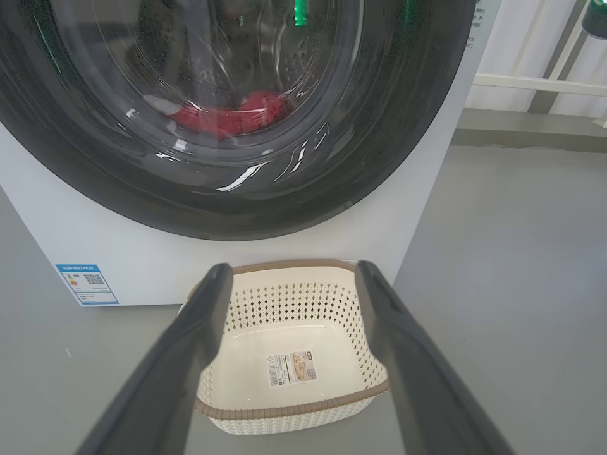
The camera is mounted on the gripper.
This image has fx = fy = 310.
Camera-to-white railing seen at <571, 84> range? Tell me briefly.

I'd estimate 130.4 centimeters.

How far from the white railing seen at <571, 84> is pixel <551, 122>? Tell me briefly.

About 17.0 centimeters apart.

90 centimeters: is pixel <90, 350> farther than that from the camera? Write 1 for yes and 0 for no.

0

I want to know how far pixel <560, 258> is from the camera. Tell me briefly.

Estimated at 79.8 centimeters.

I'm checking: pixel <551, 122> further than 200 centimeters from the camera? Write 1 for yes and 0 for no.

0

From where this photo was taken, how far away is pixel <202, 438>? Tell me briefly.

Close to 43.0 centimeters.

How do pixel <181, 85> and pixel <353, 339> compare, which is closer to the camera? Tell me briefly.

That's pixel <181, 85>.

